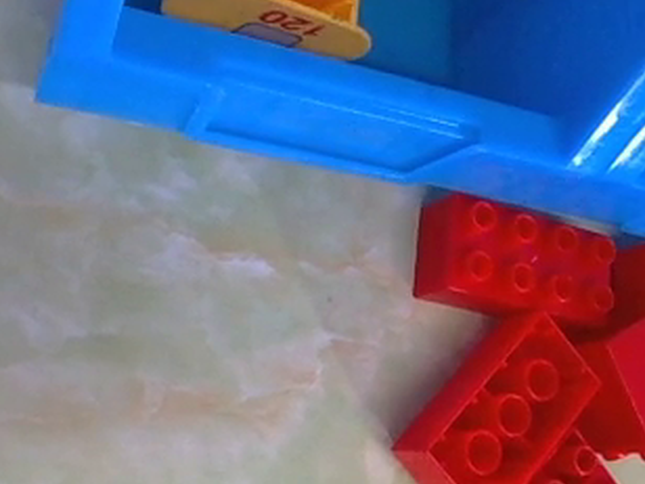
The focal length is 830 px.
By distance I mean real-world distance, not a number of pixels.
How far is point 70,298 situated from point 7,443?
4.3cm

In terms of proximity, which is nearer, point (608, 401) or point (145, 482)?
point (145, 482)

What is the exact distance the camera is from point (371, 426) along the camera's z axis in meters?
0.257

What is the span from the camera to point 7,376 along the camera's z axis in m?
0.210

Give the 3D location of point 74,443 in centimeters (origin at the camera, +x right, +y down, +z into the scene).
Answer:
(-6.7, 5.5, 21.4)

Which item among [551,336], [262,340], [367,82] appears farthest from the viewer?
[551,336]

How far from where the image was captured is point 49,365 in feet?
0.707

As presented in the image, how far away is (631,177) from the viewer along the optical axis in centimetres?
24.7

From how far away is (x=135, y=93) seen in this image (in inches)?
7.88

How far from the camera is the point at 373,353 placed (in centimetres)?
26.3

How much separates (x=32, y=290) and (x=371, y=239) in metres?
0.110

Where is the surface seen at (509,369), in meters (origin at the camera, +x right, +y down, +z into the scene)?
(0.058, 0.040, 0.264)

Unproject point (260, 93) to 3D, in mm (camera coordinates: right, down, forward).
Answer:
(-15, -36, 204)

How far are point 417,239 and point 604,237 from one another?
0.061 m

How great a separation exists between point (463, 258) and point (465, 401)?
0.044m

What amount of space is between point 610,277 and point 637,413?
62 mm

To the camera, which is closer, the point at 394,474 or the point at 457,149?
the point at 457,149

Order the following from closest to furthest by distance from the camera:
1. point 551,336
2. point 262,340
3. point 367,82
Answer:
point 367,82
point 262,340
point 551,336

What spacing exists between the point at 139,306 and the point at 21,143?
57 mm

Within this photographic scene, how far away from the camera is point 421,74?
0.955 feet

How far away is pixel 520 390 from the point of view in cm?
26.1

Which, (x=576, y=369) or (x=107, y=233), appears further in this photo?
(x=576, y=369)

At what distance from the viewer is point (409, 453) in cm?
24.6
